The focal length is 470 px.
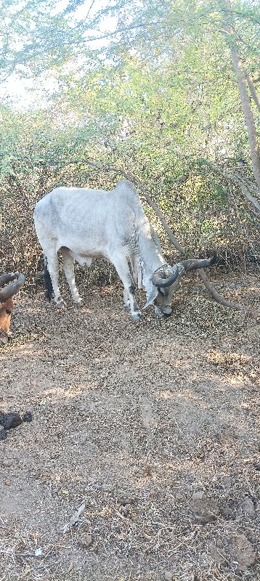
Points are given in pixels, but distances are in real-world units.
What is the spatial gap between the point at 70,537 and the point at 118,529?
0.94 feet

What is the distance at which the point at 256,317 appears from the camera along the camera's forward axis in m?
5.66

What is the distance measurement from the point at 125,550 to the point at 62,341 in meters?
3.18

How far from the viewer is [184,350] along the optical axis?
16.6ft

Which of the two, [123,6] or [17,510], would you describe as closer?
[17,510]

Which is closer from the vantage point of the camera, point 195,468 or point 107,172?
point 195,468

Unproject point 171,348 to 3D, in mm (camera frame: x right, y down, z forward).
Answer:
(457, 639, 5113)

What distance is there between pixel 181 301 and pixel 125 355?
1.55 metres

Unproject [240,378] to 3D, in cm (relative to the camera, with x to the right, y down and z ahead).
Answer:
(103, 83, 439)

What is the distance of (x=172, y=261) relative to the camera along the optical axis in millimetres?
7211

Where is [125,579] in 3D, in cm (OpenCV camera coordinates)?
(-2, 151, 244)

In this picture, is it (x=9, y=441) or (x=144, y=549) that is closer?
(x=144, y=549)

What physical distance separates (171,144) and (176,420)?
426 centimetres

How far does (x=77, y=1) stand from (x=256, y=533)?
19.6 feet

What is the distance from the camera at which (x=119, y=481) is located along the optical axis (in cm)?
316

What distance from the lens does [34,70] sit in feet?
23.9

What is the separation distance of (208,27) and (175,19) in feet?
1.28

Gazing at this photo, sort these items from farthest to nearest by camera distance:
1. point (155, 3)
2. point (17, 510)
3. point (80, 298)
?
1. point (80, 298)
2. point (155, 3)
3. point (17, 510)

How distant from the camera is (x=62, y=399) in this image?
14.1ft

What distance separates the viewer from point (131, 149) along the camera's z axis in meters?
6.58

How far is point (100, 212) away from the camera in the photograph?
19.6 feet

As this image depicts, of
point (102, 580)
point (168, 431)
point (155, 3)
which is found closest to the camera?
point (102, 580)

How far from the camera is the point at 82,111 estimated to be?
320 inches
